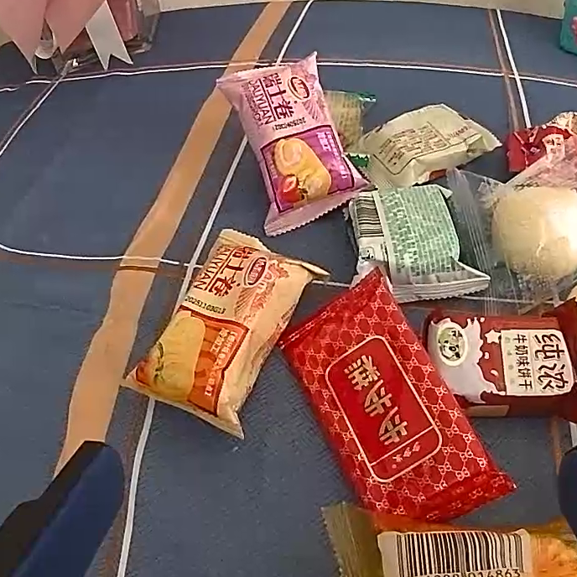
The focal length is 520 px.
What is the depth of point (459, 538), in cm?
15.5
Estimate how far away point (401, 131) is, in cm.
31.5
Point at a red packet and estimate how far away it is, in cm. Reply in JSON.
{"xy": [412, 455], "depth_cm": 19.2}
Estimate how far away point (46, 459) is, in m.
0.21
